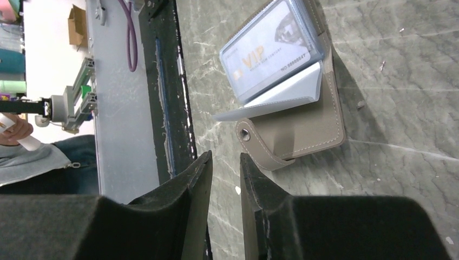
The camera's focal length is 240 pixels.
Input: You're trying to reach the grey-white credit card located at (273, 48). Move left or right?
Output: Hmm, right.
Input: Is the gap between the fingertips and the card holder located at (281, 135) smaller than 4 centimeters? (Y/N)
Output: N
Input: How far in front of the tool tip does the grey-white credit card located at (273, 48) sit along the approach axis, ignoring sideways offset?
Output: The grey-white credit card located at (273, 48) is 105 millimeters ahead.
